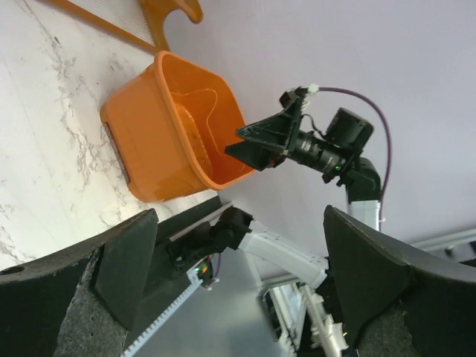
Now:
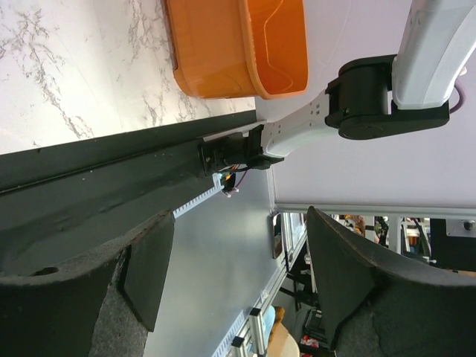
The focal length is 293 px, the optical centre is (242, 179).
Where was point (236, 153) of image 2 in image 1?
[206, 243]
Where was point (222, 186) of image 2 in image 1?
[201, 280]
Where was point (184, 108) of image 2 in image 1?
hidden
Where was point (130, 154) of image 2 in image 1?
hidden
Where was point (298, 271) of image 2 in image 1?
[308, 347]
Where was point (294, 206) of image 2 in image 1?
[283, 278]
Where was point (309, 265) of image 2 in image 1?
[318, 335]
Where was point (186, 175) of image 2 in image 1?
[158, 282]
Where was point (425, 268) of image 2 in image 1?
on the gripper
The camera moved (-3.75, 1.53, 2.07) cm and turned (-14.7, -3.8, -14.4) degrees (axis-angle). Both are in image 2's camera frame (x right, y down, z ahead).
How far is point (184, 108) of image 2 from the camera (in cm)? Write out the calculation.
In image 1: hidden, so can't triangulate
Depth ≈ 56.8 cm
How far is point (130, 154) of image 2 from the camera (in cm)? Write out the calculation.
In image 1: hidden, so can't triangulate
Depth ≈ 44.9 cm
